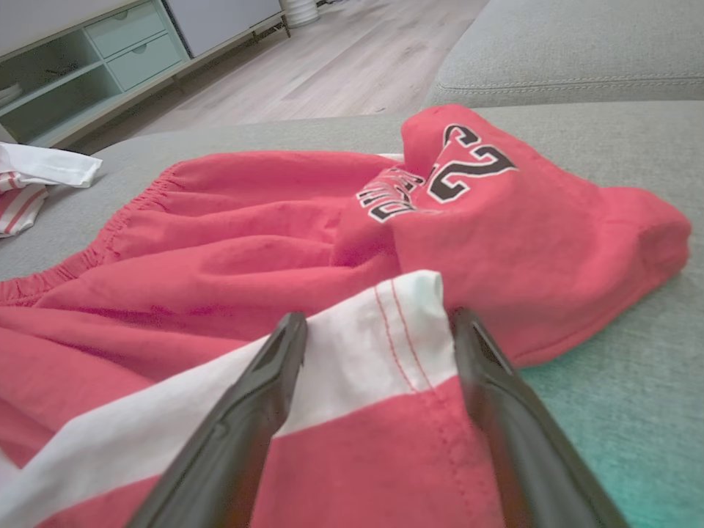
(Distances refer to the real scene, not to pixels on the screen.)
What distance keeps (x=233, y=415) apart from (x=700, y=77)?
1.533 feet

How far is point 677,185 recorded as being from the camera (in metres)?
0.148

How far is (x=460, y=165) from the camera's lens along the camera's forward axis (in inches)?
4.92

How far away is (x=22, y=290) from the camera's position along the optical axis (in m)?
0.180

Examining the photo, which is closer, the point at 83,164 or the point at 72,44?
the point at 83,164

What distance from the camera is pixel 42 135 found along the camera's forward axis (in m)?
1.689

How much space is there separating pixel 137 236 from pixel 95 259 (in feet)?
0.105

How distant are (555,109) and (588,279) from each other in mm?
190

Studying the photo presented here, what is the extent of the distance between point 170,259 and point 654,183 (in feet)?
0.676

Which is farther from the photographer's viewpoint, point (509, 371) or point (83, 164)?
point (83, 164)

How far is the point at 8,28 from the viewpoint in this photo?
1690mm

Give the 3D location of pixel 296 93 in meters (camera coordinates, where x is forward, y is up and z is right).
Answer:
(1.724, 0.773, -0.249)

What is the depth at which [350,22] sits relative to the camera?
8.630 feet

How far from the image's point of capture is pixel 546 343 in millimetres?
99

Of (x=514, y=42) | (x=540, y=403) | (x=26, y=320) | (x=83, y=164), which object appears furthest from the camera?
(x=514, y=42)

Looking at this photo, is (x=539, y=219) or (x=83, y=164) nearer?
(x=539, y=219)

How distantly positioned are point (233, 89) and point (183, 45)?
0.357 m

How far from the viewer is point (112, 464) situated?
0.320ft

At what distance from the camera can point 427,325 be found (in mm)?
95

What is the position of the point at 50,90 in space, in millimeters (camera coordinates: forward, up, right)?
(1630, 742, -1291)

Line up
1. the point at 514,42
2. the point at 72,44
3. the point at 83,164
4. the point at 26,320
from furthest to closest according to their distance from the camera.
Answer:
the point at 72,44
the point at 514,42
the point at 83,164
the point at 26,320

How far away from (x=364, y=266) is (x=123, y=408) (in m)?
0.080

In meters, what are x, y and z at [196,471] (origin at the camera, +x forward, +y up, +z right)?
(0.060, -0.035, -0.026)
